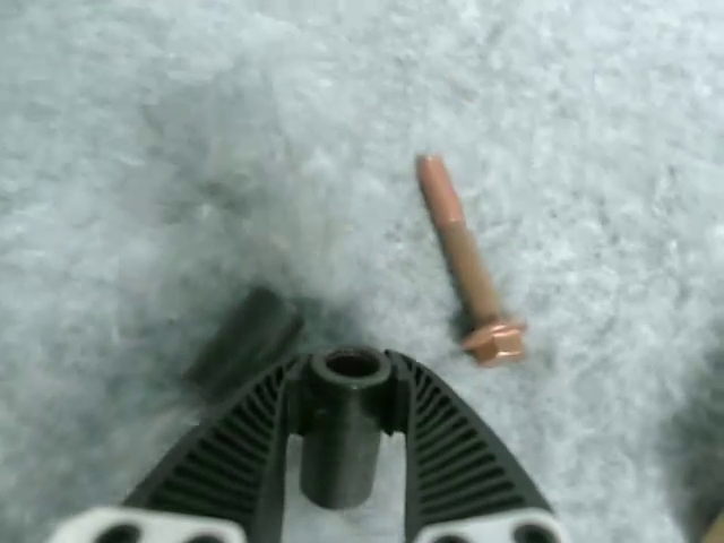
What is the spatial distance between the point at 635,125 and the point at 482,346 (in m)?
0.114

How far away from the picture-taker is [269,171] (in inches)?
6.77

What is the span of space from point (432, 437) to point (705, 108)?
0.188 m

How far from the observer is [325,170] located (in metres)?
0.175

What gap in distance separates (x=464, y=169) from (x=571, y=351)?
0.071 meters

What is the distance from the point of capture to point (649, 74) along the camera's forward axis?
0.207 m

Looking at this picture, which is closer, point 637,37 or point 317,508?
point 317,508

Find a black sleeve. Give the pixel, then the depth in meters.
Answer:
(342, 424), 0.108 meters

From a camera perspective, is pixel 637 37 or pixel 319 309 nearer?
pixel 319 309

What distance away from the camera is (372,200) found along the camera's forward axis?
172 millimetres

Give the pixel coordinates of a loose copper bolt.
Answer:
(466, 266)

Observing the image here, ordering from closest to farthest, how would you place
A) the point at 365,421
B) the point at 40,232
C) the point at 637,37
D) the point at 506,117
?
the point at 365,421 → the point at 40,232 → the point at 506,117 → the point at 637,37

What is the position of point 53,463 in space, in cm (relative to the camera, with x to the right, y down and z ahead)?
(-8.4, 5.0, 13.4)

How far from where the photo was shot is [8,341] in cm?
14.5

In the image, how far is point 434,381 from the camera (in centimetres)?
11.1

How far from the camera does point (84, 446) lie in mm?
136

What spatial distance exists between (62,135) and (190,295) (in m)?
0.075

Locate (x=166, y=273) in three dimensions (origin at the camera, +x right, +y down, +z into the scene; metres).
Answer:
(-0.064, 0.000, 0.156)

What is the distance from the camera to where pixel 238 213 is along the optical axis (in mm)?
165
